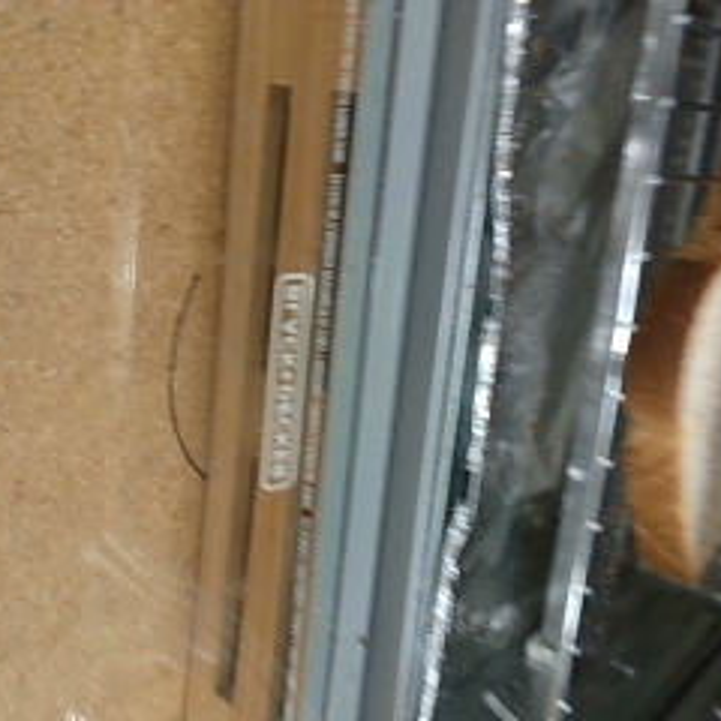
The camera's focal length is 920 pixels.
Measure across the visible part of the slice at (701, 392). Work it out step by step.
Physical size ≈ 10.7 cm
Endpoints: (701, 217), (701, 578)
Size in pixels = 578 - 217 = 361 px
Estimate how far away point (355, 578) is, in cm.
28.3
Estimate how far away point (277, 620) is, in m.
0.307
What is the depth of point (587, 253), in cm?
34.9
